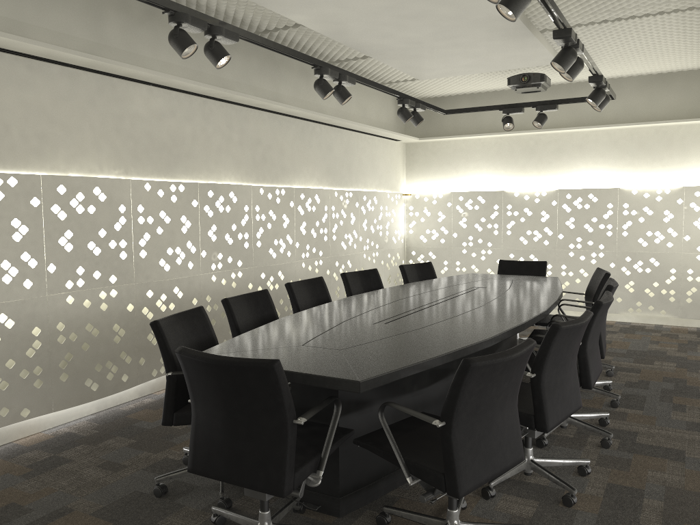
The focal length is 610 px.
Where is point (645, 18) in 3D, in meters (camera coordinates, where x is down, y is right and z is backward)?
(-1.67, 2.02, -4.13)

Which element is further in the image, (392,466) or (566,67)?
(566,67)

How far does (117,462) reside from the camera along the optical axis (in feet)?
9.61

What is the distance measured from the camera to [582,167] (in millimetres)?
6502

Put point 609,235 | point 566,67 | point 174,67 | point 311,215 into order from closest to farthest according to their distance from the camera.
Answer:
point 566,67, point 174,67, point 311,215, point 609,235

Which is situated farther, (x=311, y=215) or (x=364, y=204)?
(x=364, y=204)

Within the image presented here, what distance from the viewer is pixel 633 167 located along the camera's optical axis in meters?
6.26

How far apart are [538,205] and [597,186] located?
63cm

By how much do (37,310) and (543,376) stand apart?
2.58 metres

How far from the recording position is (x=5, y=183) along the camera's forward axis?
3.09 m

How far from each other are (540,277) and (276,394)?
3.44m

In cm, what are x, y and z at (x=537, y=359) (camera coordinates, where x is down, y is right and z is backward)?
(39, 75, -242)

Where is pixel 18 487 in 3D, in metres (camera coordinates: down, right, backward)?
(0.99, -1.46, -2.68)

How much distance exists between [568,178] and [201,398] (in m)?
5.55

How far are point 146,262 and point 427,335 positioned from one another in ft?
6.80

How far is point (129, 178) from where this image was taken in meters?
3.82

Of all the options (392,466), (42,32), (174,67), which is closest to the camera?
(392,466)

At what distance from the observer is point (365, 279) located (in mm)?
4571

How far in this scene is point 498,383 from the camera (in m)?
1.95

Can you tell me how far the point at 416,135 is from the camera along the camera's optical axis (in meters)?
7.40

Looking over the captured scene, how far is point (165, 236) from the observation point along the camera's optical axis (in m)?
4.01

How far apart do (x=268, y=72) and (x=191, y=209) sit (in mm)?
1517

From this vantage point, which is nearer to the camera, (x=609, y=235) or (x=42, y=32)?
(x=42, y=32)
